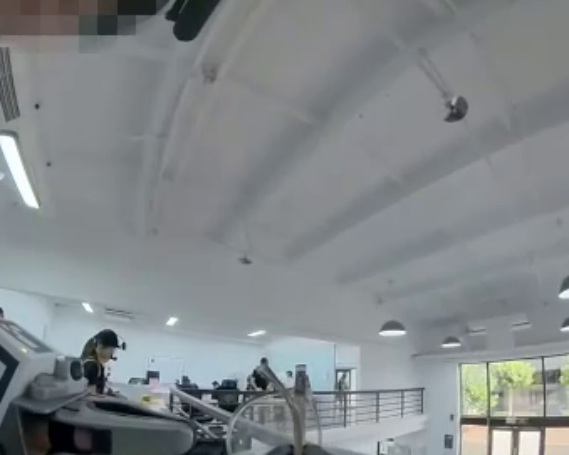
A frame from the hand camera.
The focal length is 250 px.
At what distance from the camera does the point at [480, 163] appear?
2.69 m.
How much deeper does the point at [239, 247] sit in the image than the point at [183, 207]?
1.10 m.
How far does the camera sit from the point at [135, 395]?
2.70 m.
